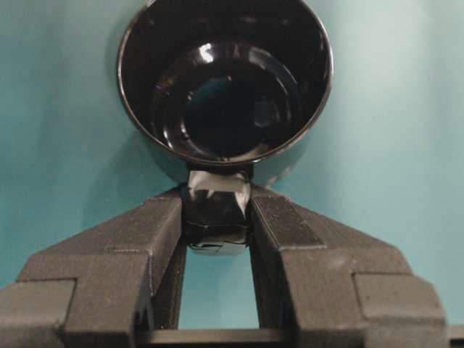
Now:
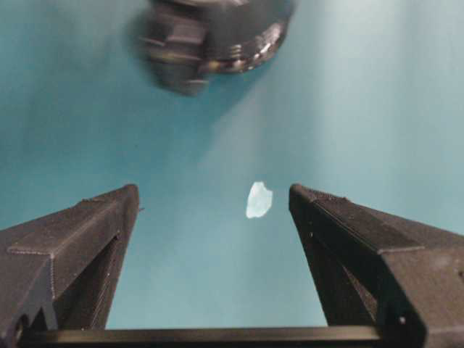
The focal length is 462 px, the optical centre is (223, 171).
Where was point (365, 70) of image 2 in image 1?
[393, 168]
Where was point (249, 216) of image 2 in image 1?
out of view
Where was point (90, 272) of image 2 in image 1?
on the gripper
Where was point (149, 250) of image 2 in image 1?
out of view
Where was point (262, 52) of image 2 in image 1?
moved
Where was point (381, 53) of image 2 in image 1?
[410, 146]
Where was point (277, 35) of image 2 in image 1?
moved
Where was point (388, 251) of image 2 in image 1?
on the gripper
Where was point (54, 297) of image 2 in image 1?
on the gripper
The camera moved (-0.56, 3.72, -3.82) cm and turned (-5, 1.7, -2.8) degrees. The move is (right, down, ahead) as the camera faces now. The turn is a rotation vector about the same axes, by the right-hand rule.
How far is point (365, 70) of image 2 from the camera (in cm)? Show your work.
In image 1: (393, 168)
Lens distortion: small
Corrected for the turn = (393, 168) rotated by (5, -1.7, 2.8) degrees = (379, 136)
Disparity in y = 136 - 70 = 66 px
Pixels from centre = 136 - 171 = -35 px
Depth = (focal length * move down - pixels from centre * move ahead) / disparity = (462 * 3.72 - (-35) * (-3.82)) / 66 = (1718.64 - 133.7) / 66 = 1584.94 / 66 = 24.0 cm
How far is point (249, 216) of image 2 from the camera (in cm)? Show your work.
In image 1: out of view, so can't triangulate
Depth by eye ~ 22.3 cm
